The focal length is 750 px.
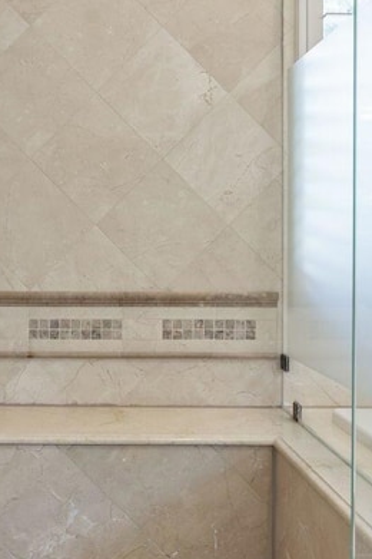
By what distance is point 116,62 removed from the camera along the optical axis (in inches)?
100

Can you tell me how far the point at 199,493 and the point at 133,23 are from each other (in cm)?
156

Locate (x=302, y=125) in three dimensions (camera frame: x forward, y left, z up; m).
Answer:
(2.49, -0.37, 0.50)

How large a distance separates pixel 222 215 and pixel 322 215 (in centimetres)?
41

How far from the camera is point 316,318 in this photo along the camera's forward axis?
2.38 meters

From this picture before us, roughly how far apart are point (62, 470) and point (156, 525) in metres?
0.32

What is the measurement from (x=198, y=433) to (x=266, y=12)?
4.75 feet

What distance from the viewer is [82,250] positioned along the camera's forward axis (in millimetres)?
2561

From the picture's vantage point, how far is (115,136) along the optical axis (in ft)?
8.36

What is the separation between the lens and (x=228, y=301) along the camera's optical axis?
2.65 m

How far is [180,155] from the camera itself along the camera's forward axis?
259 centimetres

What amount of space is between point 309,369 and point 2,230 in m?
1.11

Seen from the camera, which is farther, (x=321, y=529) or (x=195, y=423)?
(x=195, y=423)

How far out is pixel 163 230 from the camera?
2.60 metres

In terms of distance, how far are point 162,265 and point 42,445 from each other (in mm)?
763

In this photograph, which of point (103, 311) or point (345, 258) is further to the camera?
point (103, 311)

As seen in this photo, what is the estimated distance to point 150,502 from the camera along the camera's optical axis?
7.36ft

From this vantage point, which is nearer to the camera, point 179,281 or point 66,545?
point 66,545

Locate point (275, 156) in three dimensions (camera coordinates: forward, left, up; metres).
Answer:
(2.65, -0.30, 0.43)

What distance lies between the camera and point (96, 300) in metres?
2.58

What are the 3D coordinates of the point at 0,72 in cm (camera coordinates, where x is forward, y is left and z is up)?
(249, 64, 71)
